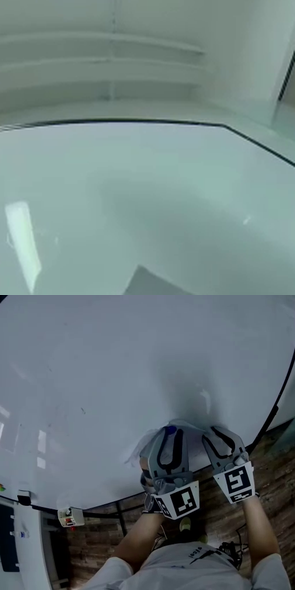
From where the picture was taken, the spot at (274, 47) is about 5.3 ft away.
In the real scene, the spot at (208, 221) and the spot at (274, 47) are separated by 6.4 ft, point to point.
From the lens, the spot at (274, 199) is about 0.8 ft away.
Seen from the camera, the spot at (270, 83) lies at a depth of 5.5 ft.
From the lens, the spot at (160, 231) is about 0.5 ft away.
